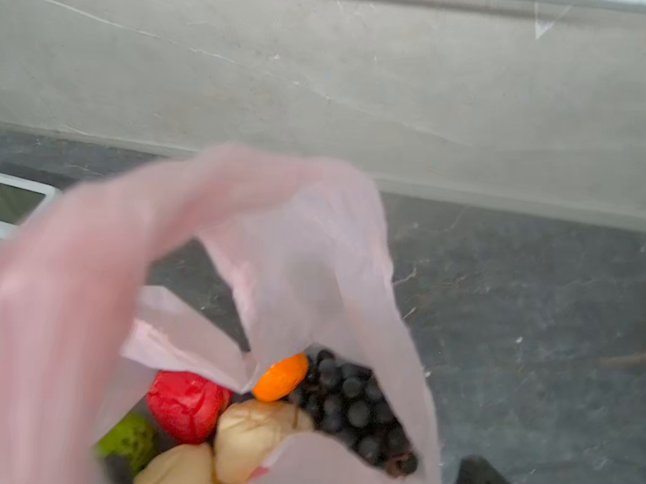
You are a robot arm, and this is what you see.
For this image, is the spot at pixel (157, 150) less than 300 millimetres away from the camera? (yes/no) no
Tell me how far it is between the fruits at pixel (242, 436) and the spot at pixel (309, 12). A rough figure will do. about 376 millimetres
how far between the spot at pixel (157, 150) and the spot at pixel (435, 227)
A rough figure will do. about 383 millimetres
What's the z-distance of the fruits at pixel (242, 436) from the camera? A rough figure will do. about 335 millimetres
How far does the spot at pixel (309, 12) lie from the point of view of this shot? A rough figure will do. about 416 millimetres
how far away is the spot at pixel (587, 402) from the camera in this shot
A rough figure will do. about 426 millimetres
Find the distance between the spot at pixel (435, 227) and the camera. A rough figure will do. about 524 millimetres
